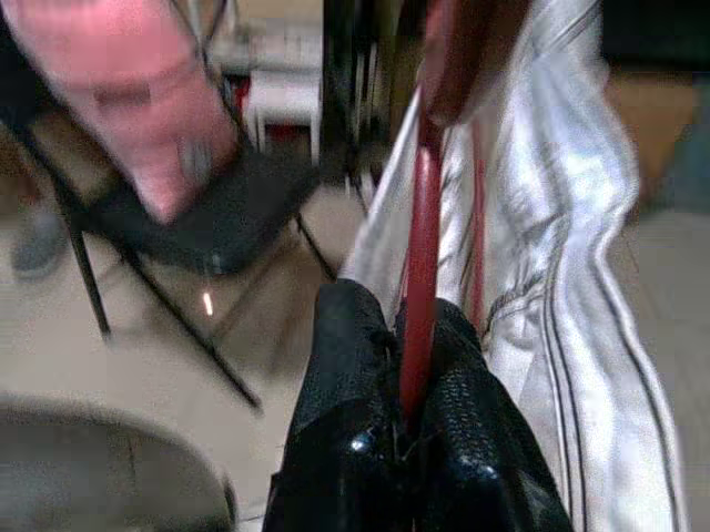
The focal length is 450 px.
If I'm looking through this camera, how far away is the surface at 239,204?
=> approx. 84.7 cm
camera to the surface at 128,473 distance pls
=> approx. 30.0 cm
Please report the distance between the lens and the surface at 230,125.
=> approx. 89.4 cm
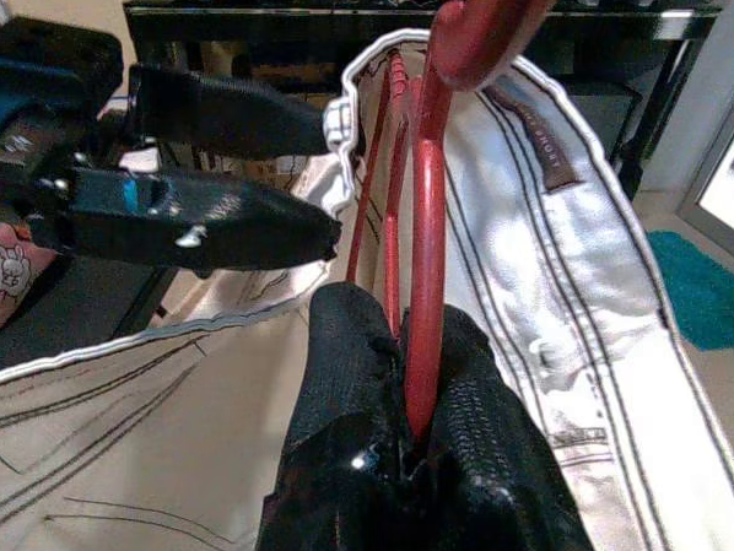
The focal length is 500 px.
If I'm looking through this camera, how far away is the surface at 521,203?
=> approx. 14.3 cm
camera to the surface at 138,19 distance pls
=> approx. 94.2 cm
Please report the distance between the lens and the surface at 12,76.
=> approx. 12.5 cm
